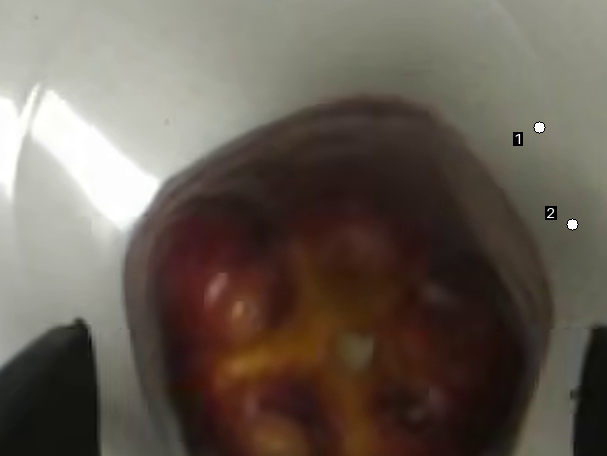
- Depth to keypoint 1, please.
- Roughly 185 millimeters from the viewpoint.
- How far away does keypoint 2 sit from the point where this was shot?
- The depth is 187 millimeters.
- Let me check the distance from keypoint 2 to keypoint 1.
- I'd say 22 millimeters.
